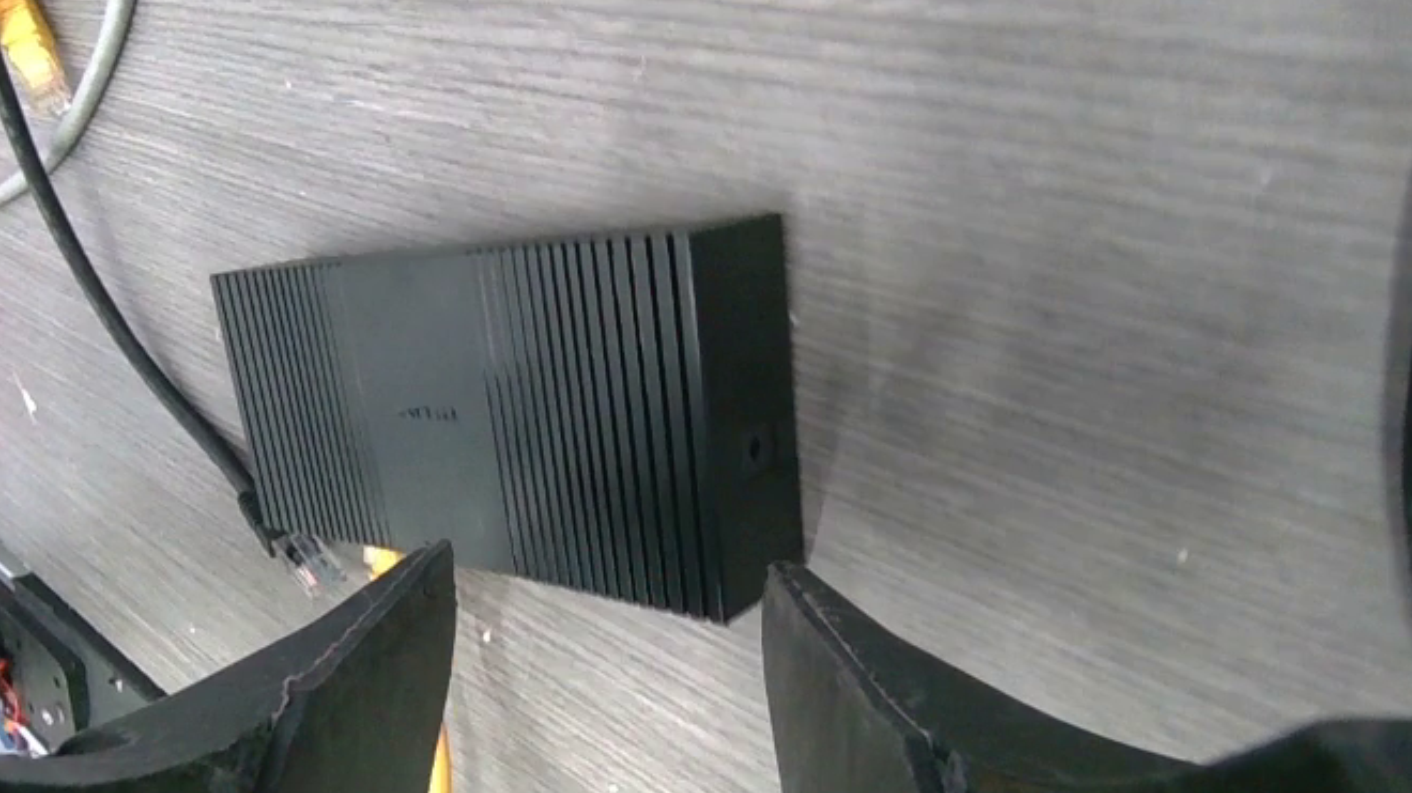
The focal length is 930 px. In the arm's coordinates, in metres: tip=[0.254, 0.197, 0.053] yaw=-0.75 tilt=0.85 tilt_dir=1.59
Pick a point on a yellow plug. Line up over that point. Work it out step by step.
Yellow plug: pixel (28, 43)
Spot straight below the gripper: (651, 546)
Offset right in the image ≈ -0.248 m
Offset up in the image ≈ 0.100 m
Image right, in the arm's axes = (cos(yaw), sin(yaw)) = (cos(-0.75), sin(-0.75)) = (0.732, -0.682)
Image up, in the arm's axes = (-sin(yaw), cos(yaw)) = (0.682, 0.732)
Move = offset right * image right + offset up * image up = -0.248 * (0.732, -0.682) + 0.100 * (0.682, 0.732) = (-0.113, 0.242) m
Target = tip + move = (0.254, 0.197) + (-0.113, 0.242) = (0.141, 0.439) m
Distance to move = sqrt((-0.113)^2 + 0.242^2) = 0.267 m
Lined up to begin with (within 0.02 m)? 0.267 >= 0.02, so no
